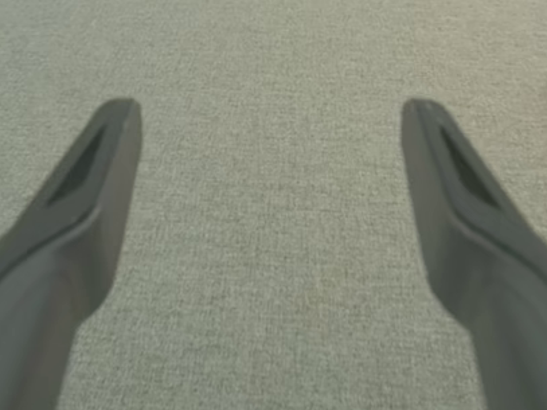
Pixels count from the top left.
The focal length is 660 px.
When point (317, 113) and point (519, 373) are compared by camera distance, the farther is point (317, 113).
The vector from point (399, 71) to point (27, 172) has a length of 19.2 centimetres.
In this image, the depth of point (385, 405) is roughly 22.0 centimetres.
